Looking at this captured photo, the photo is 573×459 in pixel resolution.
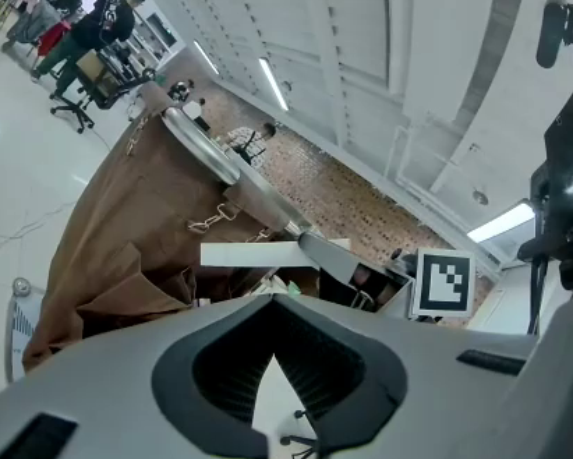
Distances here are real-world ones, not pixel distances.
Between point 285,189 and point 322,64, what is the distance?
6.874ft

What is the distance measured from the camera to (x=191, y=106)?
3.225 metres

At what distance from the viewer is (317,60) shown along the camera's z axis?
2.158 meters

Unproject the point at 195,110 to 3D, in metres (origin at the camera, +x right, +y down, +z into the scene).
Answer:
(-1.699, -2.149, 3.273)

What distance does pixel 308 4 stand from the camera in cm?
131.1

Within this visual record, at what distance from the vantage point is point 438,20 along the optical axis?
0.753 metres

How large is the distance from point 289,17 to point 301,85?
1.159 m

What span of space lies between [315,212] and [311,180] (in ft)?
1.921

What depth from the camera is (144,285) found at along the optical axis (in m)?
0.236

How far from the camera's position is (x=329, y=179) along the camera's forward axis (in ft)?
11.748

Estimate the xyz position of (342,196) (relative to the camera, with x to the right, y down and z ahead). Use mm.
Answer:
(961, -555, 3518)

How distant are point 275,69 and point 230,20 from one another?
46.46 inches

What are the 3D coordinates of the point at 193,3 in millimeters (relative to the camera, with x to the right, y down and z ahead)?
(-1668, -3901, 2163)

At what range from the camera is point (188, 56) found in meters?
3.183

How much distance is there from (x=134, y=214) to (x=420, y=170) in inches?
131.82

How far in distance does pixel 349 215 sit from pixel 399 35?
104.78 inches

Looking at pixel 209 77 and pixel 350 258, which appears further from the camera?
pixel 209 77

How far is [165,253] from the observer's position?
0.875 ft

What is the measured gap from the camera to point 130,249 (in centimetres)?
23.9

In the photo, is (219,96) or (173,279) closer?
(173,279)

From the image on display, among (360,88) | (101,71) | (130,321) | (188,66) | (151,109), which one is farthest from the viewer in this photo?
(188,66)

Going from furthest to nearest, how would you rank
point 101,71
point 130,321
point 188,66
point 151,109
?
1. point 188,66
2. point 101,71
3. point 130,321
4. point 151,109
